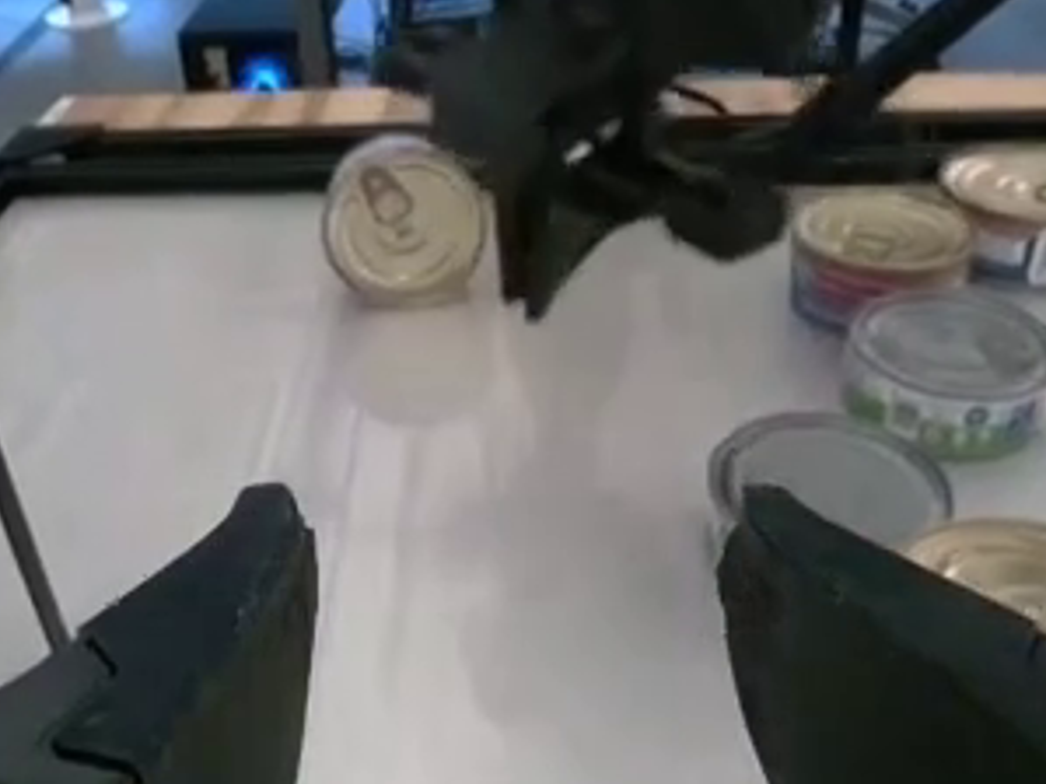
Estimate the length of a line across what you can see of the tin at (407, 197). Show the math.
True size ~ 8.8 cm
Endpoints: (407, 138), (407, 306)
Size in pixels = 306 - 138 = 168 px
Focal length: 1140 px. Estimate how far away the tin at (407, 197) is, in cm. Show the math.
Depth = focal length * true size / size in pixels = 1140 * 8.8 / 168 = 59.7 cm
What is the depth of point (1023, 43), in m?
3.042
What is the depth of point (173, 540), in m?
0.471
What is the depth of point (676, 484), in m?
0.477
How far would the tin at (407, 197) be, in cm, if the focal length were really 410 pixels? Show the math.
Depth = focal length * true size / size in pixels = 410 * 8.8 / 168 = 21.5 cm
